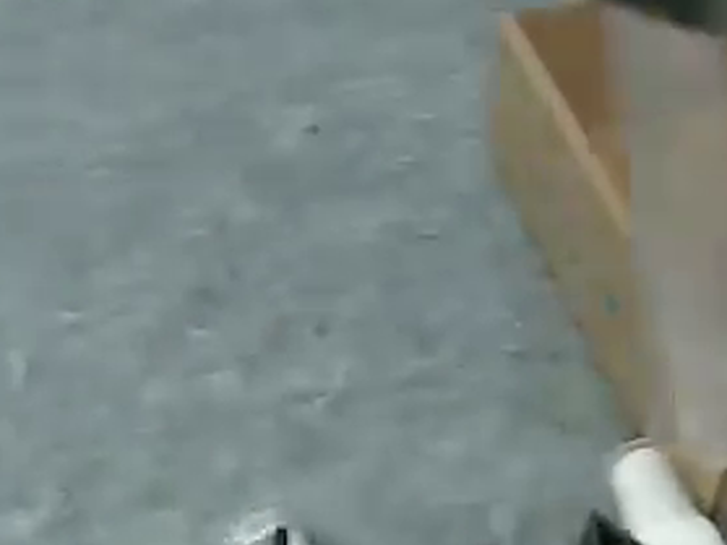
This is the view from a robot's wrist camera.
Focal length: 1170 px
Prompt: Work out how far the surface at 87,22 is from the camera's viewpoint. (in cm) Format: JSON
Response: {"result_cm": 46.5}

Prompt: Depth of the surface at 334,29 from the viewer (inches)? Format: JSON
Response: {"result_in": 18.3}

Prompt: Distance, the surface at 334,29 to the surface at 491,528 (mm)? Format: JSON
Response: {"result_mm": 239}

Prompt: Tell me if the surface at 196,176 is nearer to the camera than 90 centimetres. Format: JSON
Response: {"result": true}

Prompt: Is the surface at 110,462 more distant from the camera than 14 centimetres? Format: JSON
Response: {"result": true}

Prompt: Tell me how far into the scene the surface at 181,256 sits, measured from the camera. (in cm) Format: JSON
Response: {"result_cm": 36.9}

